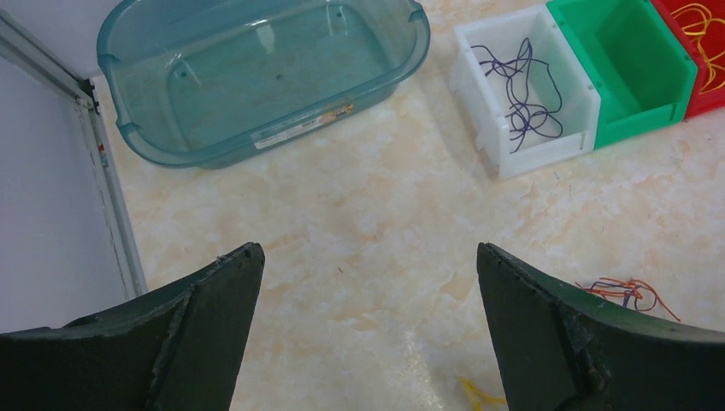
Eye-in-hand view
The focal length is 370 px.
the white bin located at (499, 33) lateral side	Right
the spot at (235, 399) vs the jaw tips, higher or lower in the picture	Lower
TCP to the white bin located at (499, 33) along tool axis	15 inches
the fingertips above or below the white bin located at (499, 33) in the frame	Below
